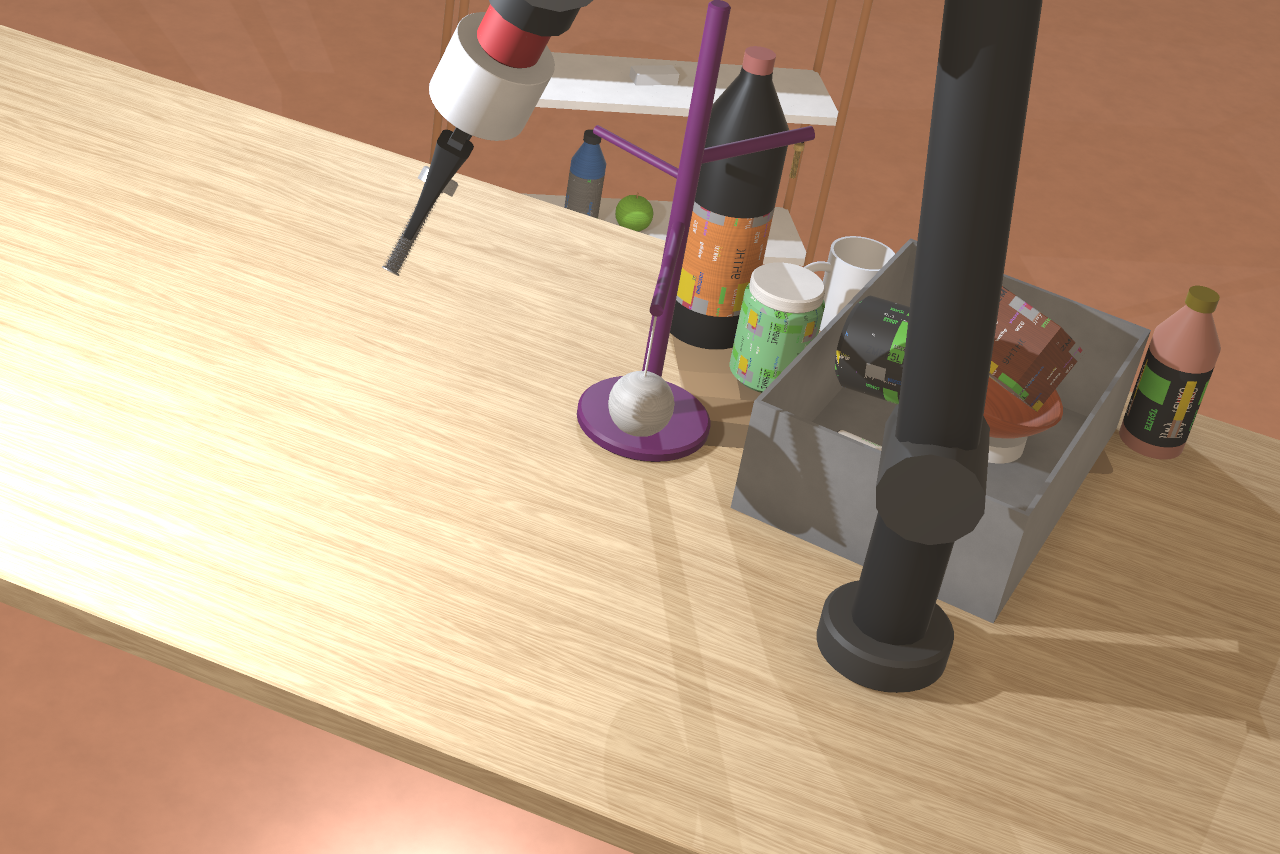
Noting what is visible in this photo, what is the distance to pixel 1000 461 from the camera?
195.6cm

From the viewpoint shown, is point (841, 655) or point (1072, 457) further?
point (1072, 457)

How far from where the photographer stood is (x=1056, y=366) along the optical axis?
1.91m

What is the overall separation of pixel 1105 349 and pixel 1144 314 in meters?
2.14

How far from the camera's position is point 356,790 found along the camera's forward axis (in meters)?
2.68

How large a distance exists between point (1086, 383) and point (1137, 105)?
307.6cm

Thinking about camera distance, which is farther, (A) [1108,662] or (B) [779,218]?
(B) [779,218]

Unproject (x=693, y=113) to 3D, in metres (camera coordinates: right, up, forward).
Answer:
(0.046, 0.271, 1.730)

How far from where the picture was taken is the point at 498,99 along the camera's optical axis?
142.7 centimetres

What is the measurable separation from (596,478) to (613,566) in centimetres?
12.6

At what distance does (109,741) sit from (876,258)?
49.99 inches

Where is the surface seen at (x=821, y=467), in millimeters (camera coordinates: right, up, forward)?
(160, -36, 1767)

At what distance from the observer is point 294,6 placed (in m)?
4.66

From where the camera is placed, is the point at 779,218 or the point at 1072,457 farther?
the point at 779,218

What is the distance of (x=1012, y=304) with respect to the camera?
1.91 meters

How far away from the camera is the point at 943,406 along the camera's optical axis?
1523 mm

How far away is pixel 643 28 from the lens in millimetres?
4851

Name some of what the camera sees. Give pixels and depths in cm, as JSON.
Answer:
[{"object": "bottle", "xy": [731, 208], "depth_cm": 195.9}]
